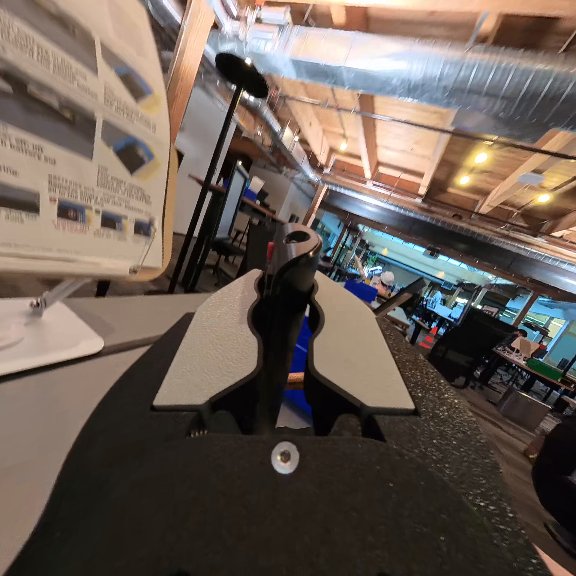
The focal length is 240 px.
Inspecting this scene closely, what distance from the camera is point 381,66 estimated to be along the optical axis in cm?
207.4

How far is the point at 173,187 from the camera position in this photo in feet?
1.28

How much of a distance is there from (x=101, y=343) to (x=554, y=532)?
2572 millimetres

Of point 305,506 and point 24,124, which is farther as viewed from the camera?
point 24,124

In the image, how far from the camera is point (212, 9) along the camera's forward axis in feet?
7.76

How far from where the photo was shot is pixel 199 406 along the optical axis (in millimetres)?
62

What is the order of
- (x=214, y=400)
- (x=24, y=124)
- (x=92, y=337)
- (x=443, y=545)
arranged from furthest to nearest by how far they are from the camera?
(x=92, y=337)
(x=24, y=124)
(x=214, y=400)
(x=443, y=545)

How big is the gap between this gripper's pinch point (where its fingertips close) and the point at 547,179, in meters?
5.71

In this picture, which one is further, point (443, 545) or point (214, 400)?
point (214, 400)

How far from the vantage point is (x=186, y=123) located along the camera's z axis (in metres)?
4.58

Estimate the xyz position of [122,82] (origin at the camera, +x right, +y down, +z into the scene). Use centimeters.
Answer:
(-21.1, -26.3, 30.9)

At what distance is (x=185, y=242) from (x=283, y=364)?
2068 mm

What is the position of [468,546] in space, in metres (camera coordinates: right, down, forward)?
(0.029, 0.042, 0.039)

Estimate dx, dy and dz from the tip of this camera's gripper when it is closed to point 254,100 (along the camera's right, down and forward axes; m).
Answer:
(-0.516, -2.907, 3.622)

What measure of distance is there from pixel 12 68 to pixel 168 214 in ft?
0.64

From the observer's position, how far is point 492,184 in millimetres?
4505

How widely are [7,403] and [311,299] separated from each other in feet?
1.11

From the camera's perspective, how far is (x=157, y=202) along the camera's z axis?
0.36 m

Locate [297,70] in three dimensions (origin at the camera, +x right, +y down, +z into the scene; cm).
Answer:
(10.2, -227.8, 253.7)

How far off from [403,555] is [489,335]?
233.2cm

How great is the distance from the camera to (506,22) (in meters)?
2.13

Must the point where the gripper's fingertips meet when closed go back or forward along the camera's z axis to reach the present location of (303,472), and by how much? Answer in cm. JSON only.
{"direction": "back", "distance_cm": 9.7}

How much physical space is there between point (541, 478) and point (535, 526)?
0.92 meters

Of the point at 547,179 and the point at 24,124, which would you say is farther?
the point at 547,179

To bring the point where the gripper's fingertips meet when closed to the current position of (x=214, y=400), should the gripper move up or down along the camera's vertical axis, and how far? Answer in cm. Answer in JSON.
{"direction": "down", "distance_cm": 3.7}

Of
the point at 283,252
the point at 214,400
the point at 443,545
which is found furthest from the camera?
the point at 283,252

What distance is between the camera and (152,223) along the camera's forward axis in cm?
36.0
